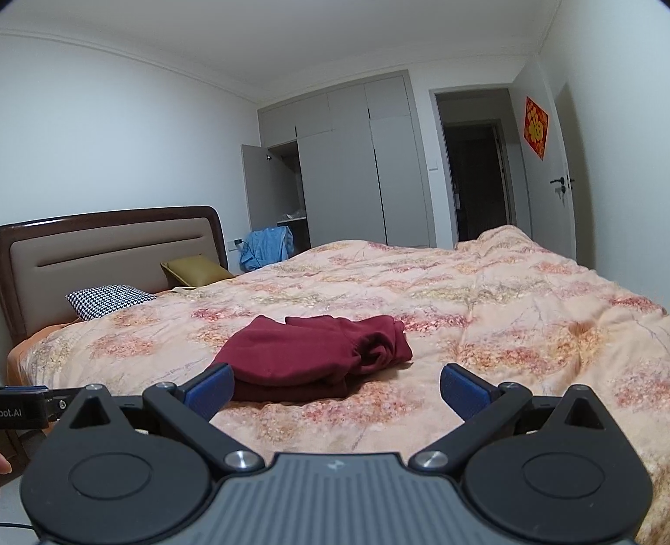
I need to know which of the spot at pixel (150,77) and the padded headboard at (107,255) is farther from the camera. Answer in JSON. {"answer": "spot at pixel (150,77)"}
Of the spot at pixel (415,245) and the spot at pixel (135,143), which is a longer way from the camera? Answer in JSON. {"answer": "spot at pixel (415,245)"}
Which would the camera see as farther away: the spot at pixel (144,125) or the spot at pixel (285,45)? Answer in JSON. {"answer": "spot at pixel (285,45)"}
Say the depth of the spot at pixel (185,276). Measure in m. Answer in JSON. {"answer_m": 1.91}
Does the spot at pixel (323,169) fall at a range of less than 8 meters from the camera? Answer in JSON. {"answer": true}
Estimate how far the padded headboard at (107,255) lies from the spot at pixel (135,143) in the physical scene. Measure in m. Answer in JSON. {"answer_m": 1.00}
